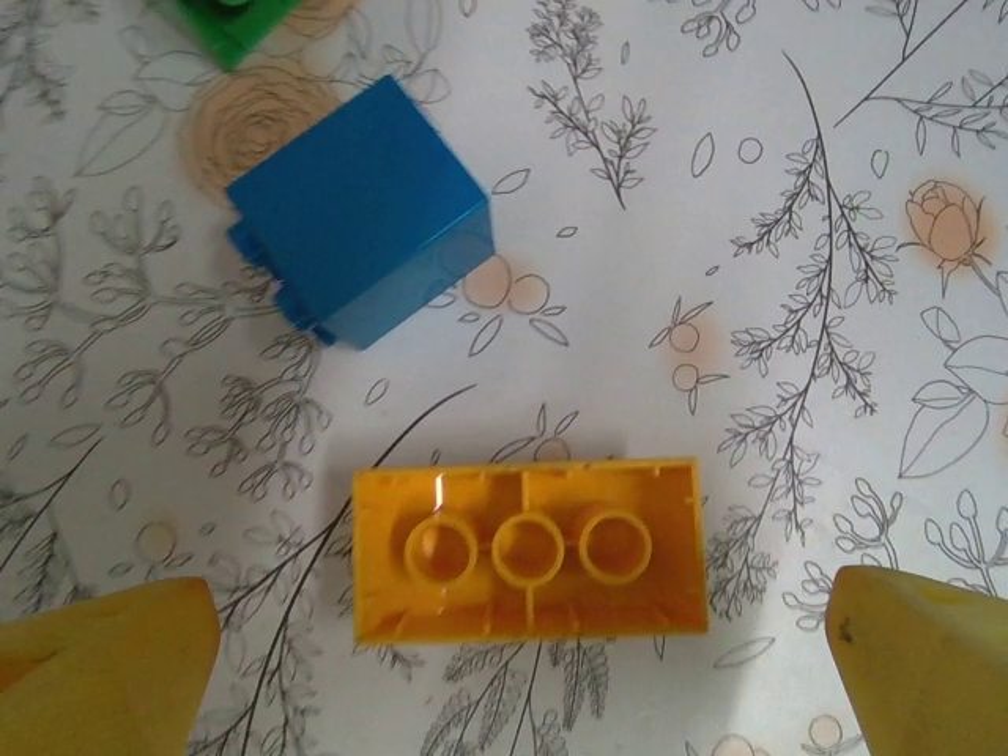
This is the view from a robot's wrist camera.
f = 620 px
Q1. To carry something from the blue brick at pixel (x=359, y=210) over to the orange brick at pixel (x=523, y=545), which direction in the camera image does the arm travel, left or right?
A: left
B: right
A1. B

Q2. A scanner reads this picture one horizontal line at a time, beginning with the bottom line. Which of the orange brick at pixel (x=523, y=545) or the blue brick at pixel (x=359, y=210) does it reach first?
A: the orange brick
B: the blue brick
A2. A

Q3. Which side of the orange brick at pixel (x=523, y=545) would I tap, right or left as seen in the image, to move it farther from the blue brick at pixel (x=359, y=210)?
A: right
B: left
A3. B

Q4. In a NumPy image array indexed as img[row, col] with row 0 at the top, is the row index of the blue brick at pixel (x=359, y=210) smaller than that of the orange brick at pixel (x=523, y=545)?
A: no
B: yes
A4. B

